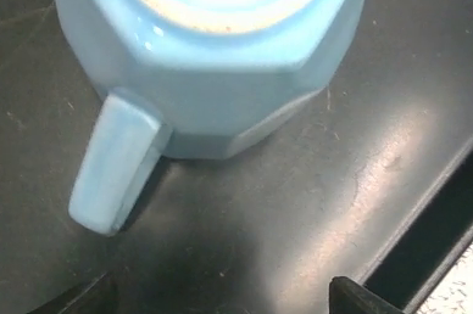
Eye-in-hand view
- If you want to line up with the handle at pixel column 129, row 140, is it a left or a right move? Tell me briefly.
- Looks like left.
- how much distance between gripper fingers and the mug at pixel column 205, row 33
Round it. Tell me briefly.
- 8 cm in a straight line.
